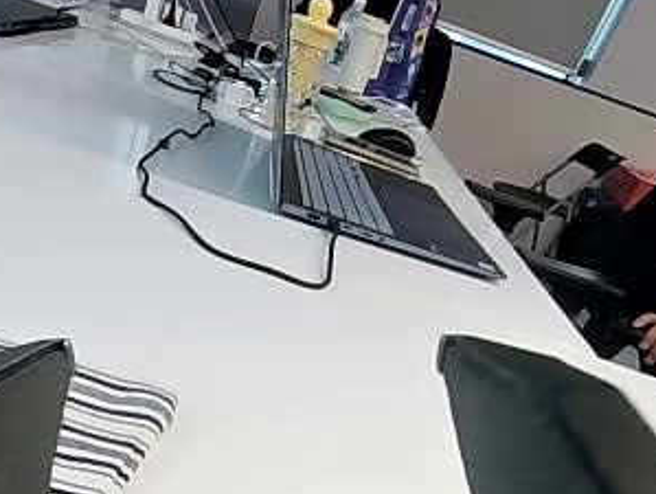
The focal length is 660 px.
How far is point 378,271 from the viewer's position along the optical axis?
608mm

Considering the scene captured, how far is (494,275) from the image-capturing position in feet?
2.333

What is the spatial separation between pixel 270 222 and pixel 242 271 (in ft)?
0.401

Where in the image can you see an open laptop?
(367, 187)

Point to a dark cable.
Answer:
(246, 264)

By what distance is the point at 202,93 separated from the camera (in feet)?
3.334

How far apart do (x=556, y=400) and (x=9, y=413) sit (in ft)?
0.204

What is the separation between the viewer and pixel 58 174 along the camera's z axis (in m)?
0.530

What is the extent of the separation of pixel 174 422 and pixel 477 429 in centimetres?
24.5

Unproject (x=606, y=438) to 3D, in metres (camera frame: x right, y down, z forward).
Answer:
(0.027, 0.019, 0.067)

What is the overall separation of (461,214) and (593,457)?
894mm

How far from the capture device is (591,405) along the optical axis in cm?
7.2

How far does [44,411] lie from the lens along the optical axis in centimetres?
8.6

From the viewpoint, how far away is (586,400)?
0.072 metres

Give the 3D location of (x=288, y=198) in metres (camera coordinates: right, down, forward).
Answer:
(-0.039, -0.046, 0.648)

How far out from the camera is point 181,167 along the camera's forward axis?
667 mm
